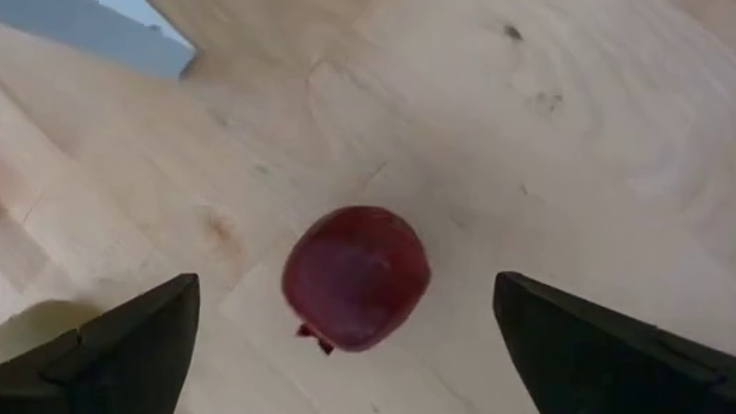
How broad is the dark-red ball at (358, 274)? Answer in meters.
0.041

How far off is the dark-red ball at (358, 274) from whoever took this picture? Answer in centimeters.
13.5

